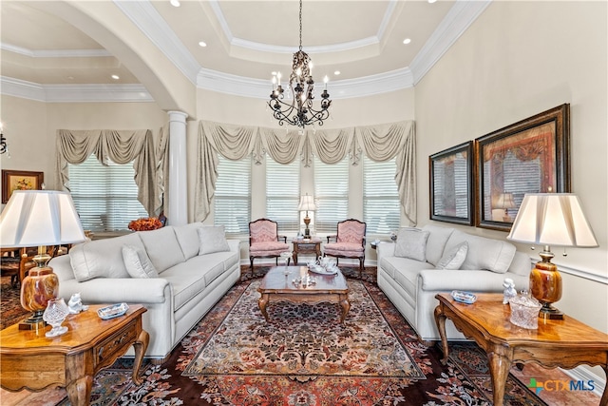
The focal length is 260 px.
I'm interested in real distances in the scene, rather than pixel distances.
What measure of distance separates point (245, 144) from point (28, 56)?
4042mm

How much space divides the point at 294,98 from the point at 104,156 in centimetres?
424

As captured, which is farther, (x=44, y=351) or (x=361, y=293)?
(x=361, y=293)

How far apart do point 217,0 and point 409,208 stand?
15.0 ft

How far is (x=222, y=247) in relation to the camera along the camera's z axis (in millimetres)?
4336

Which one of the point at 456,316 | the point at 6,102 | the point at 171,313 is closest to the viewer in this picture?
the point at 456,316

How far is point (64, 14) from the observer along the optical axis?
281 cm

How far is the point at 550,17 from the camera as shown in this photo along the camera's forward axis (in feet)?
7.38

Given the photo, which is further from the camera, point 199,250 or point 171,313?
point 199,250

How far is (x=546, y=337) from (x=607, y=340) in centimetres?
30

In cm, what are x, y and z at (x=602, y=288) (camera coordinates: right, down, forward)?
(212, 61, 187)

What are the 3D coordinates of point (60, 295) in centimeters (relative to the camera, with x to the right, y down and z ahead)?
(-203, 77, 219)

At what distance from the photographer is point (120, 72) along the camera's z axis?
4938 millimetres

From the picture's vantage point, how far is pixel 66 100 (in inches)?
218

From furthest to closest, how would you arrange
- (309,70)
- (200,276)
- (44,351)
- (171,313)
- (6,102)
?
1. (6,102)
2. (309,70)
3. (200,276)
4. (171,313)
5. (44,351)

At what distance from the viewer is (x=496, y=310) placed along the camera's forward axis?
6.13 feet

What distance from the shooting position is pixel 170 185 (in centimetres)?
493

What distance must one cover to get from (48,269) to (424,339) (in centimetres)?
303

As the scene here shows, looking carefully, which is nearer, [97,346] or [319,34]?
[97,346]

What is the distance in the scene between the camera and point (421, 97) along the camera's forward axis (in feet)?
15.9

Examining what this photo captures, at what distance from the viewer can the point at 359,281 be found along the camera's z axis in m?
4.53

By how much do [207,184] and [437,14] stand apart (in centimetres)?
468

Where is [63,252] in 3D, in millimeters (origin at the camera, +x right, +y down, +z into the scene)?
(-4001, 821, 4371)
